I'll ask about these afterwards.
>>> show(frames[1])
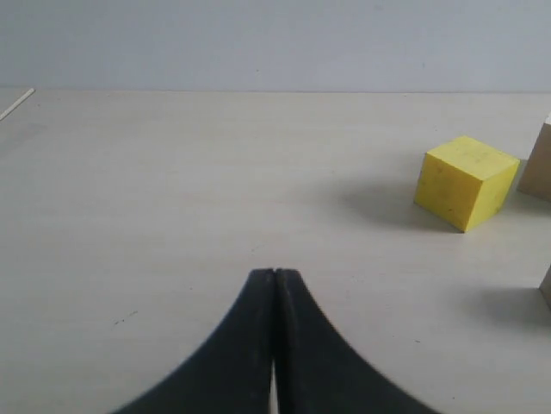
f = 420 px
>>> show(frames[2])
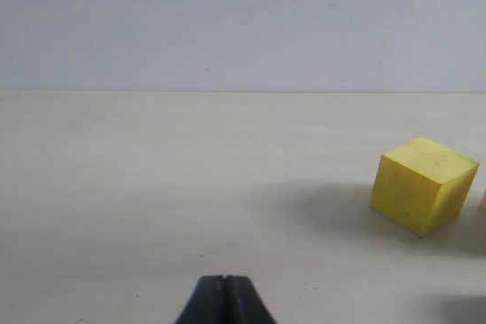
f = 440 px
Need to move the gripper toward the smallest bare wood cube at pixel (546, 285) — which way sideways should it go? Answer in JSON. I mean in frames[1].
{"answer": "right"}
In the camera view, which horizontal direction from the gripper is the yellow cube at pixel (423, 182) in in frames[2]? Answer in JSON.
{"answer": "right"}
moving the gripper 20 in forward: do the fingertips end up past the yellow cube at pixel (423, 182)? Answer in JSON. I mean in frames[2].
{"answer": true}
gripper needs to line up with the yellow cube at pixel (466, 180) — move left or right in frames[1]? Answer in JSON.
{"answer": "right"}
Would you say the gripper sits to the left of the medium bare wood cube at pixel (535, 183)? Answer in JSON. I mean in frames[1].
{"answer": true}
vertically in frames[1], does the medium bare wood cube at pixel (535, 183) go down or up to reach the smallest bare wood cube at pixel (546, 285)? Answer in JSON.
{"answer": "down"}
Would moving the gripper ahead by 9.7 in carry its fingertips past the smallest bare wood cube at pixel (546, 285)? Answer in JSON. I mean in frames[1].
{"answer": true}
